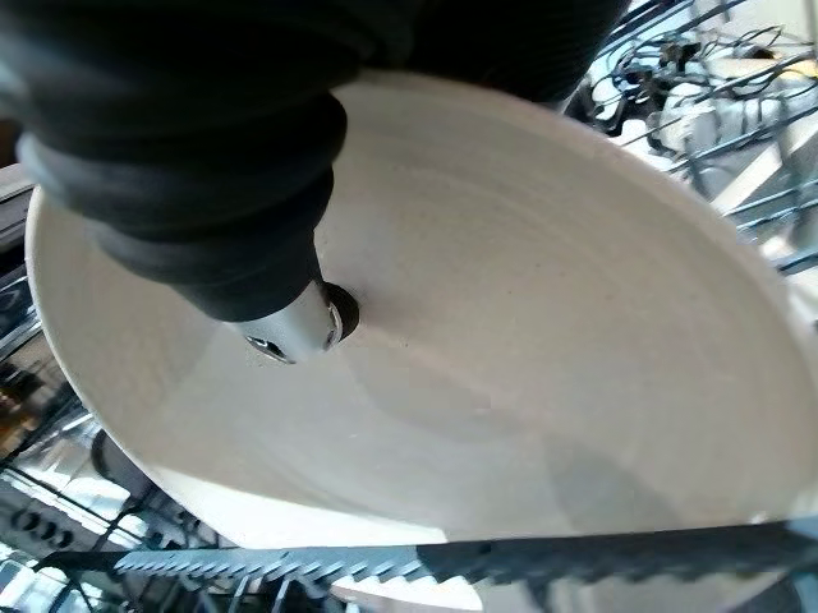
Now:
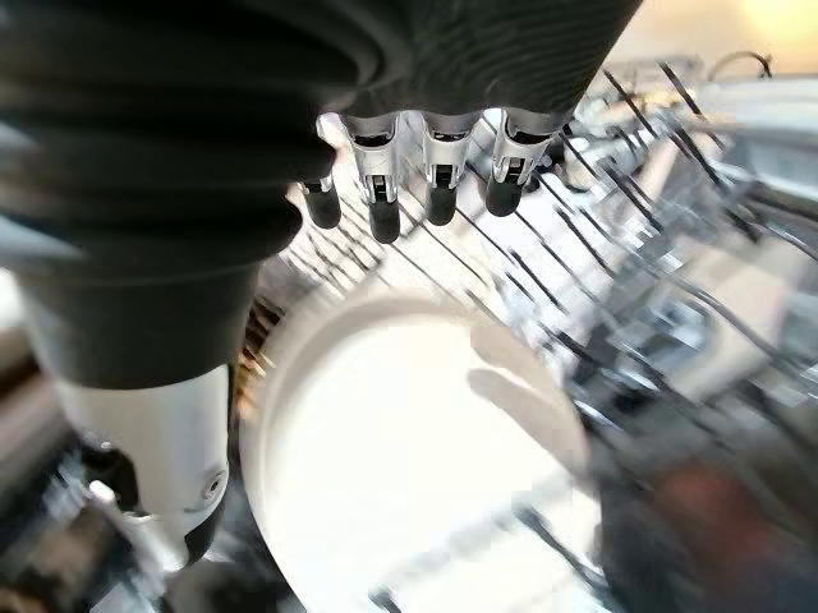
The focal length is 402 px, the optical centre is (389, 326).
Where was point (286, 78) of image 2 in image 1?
on the gripper
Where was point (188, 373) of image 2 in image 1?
on the gripper
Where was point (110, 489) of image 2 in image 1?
moved
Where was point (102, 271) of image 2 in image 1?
on the gripper
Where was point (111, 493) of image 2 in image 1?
moved
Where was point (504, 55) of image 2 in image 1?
on the gripper
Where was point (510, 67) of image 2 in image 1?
on the gripper
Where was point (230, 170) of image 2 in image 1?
on the gripper
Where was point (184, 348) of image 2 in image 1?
on the gripper
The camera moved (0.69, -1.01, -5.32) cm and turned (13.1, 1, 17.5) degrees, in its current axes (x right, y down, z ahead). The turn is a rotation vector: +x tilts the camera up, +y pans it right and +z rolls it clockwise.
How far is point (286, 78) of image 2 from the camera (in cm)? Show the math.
Match in image 1: it moves with the camera, so can't triangulate
Estimated depth: about 5.6 cm
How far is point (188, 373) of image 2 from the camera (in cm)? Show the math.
Match in image 1: it moves with the camera, so can't triangulate
Estimated depth: about 7.6 cm
